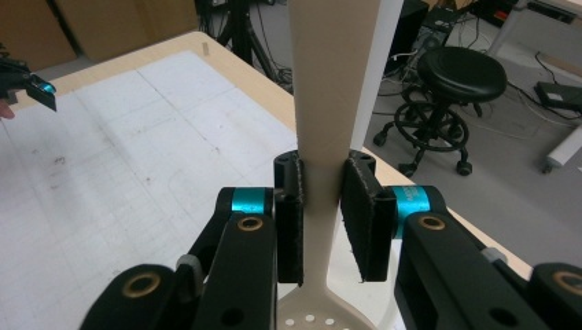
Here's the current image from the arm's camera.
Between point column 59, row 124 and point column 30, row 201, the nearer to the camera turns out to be point column 30, row 201.
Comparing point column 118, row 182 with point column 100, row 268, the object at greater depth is point column 118, row 182.
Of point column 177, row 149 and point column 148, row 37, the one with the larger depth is point column 148, row 37.
